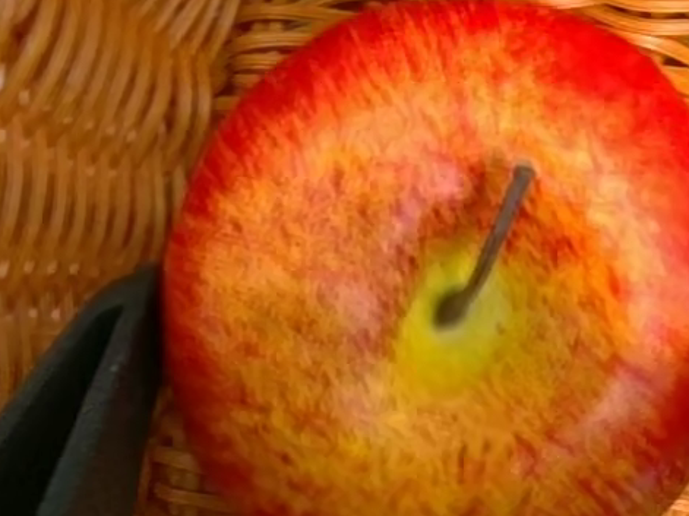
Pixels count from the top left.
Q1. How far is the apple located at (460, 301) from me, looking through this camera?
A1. around 4.2 in

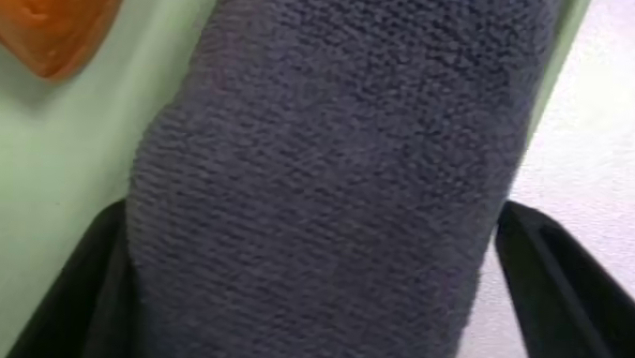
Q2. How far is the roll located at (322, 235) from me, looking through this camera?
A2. around 4.0 in

